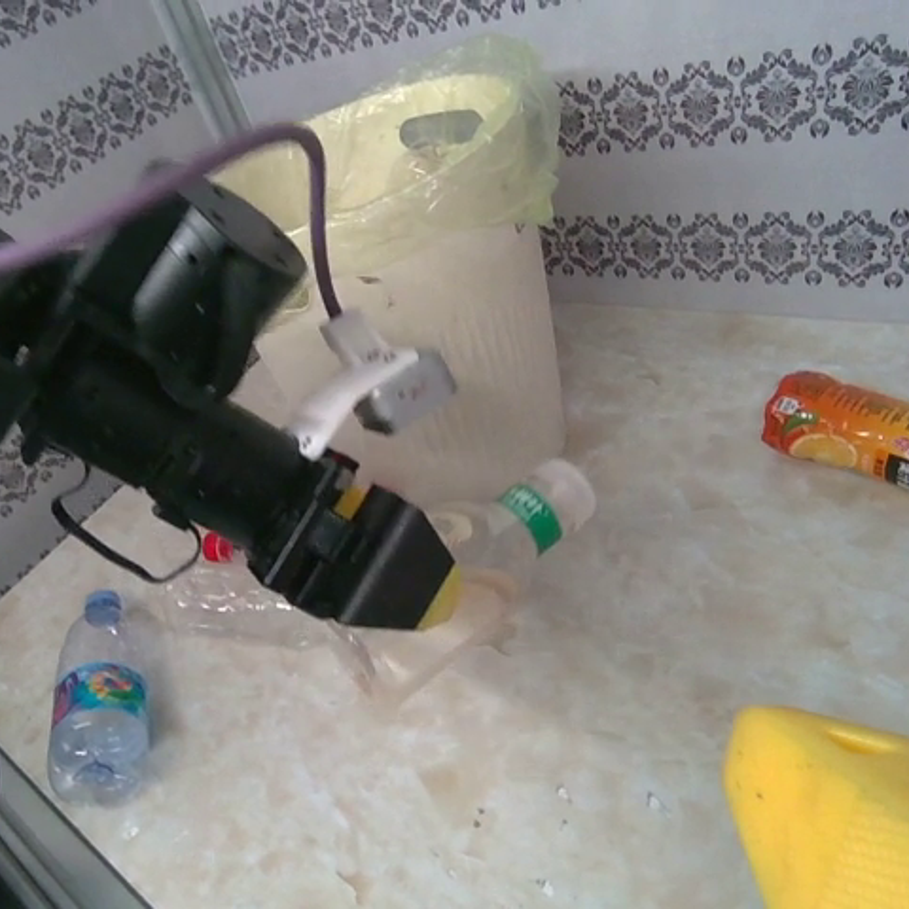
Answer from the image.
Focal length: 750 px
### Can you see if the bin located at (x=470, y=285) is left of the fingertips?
nope

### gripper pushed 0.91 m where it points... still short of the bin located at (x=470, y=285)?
nope

